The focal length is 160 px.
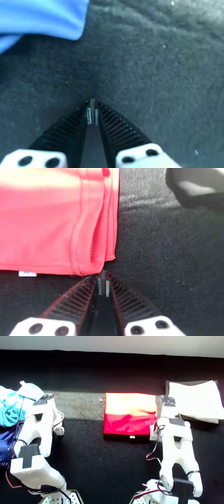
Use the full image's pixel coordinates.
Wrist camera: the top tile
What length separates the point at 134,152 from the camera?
0.076m

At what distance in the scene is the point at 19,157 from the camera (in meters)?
0.070

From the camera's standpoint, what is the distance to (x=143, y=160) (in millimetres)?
72

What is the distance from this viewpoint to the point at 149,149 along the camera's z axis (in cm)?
7.8

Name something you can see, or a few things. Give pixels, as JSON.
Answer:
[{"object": "blue shirt", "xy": [41, 17]}]

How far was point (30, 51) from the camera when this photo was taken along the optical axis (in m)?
0.125

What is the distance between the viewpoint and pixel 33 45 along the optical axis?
12.4cm

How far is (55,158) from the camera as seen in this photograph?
0.071 meters

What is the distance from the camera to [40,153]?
0.073 metres
